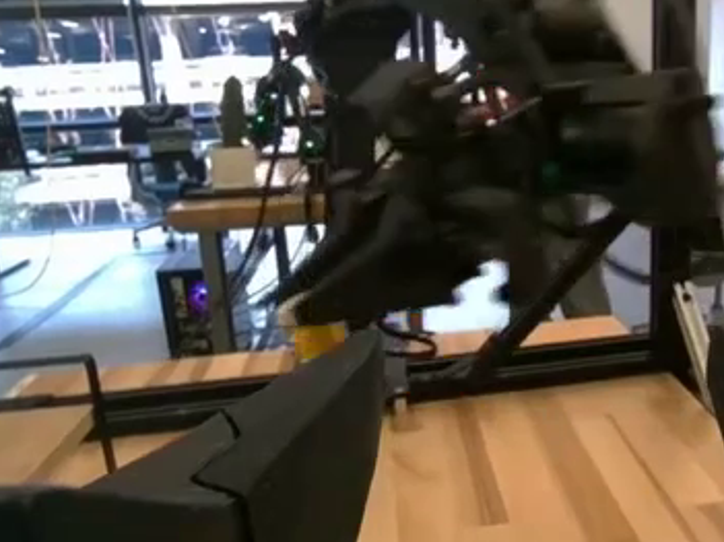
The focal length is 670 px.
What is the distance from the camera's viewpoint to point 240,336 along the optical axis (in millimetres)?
2427

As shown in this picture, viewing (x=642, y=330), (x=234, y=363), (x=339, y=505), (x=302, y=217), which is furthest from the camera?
(x=302, y=217)

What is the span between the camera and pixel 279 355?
87.2 centimetres

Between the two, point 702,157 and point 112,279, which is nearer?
point 702,157

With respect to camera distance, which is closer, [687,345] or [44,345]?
[687,345]

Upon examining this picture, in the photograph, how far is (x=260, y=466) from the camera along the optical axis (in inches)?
2.63

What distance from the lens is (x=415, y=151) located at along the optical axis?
0.356 m

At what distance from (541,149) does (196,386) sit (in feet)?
1.822

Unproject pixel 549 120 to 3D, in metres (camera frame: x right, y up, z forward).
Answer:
(0.101, 0.081, 0.345)

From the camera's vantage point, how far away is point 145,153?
375.7 cm

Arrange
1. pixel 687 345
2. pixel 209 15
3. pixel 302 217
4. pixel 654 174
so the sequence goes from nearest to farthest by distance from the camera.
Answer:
pixel 654 174 → pixel 687 345 → pixel 302 217 → pixel 209 15

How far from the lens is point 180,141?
3653 mm

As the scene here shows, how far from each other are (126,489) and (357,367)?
3.6cm

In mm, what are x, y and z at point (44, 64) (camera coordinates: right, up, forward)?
(-1660, 1105, 3842)

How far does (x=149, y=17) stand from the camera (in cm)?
374.6

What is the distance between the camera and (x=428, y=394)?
73.4 cm

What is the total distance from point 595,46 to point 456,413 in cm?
43.9

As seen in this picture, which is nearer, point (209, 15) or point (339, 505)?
point (339, 505)

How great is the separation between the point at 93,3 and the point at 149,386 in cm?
356.6

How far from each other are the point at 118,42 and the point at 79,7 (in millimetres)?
263

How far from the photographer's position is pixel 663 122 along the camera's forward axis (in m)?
0.299

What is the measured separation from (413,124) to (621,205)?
0.115 meters

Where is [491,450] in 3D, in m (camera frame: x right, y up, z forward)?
(0.123, -0.169, 0.625)
